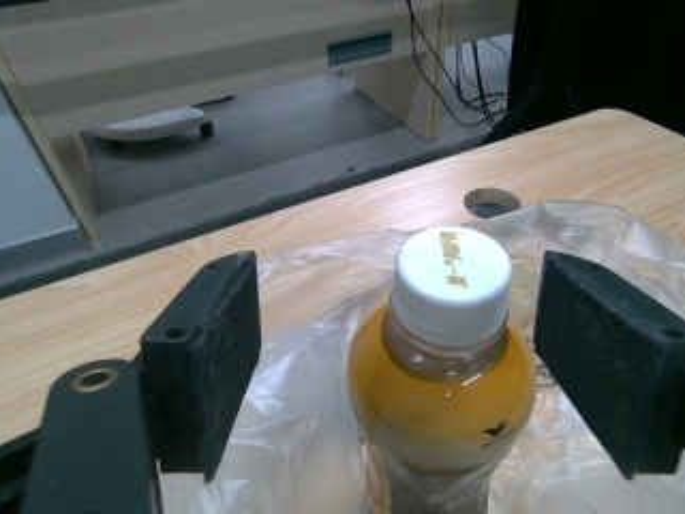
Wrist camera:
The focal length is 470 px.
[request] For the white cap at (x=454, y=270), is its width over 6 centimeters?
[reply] no
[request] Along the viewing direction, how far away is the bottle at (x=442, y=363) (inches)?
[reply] Somewhere near 4.8 inches.
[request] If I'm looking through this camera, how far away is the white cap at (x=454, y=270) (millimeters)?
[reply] Looks like 114 millimeters.
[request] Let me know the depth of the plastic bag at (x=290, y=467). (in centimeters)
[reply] About 16.5 centimeters.
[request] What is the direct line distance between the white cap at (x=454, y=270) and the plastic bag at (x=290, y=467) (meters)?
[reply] 0.100 meters or so.
